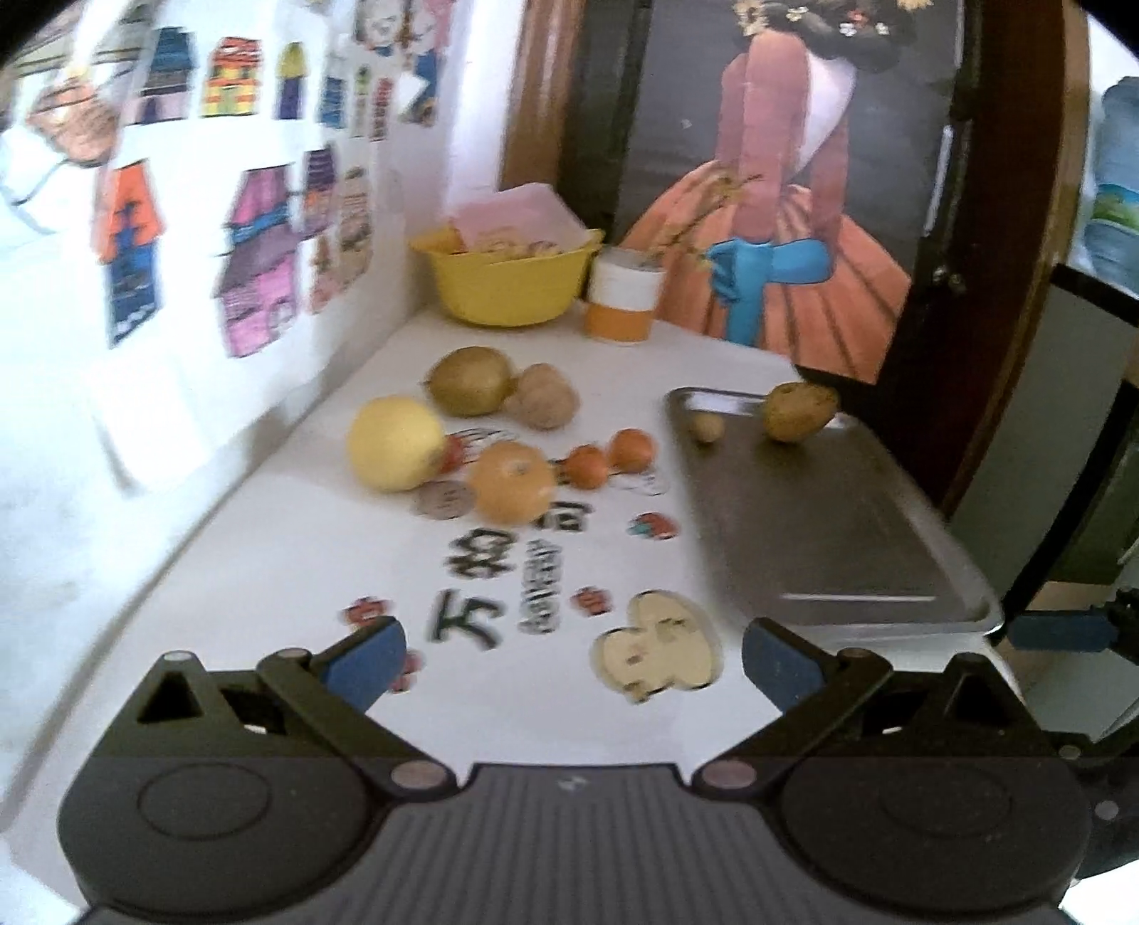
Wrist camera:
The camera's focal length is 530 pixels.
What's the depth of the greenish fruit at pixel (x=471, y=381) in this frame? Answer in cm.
about 37.3 cm

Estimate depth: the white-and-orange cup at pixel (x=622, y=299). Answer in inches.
about 22.2 in

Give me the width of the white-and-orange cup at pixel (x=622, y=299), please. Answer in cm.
about 8.4 cm

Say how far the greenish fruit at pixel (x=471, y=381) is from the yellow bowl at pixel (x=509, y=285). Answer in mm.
about 201 mm

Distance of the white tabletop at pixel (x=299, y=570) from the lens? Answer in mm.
about 242 mm

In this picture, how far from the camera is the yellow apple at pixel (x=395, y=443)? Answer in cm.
about 28.3 cm

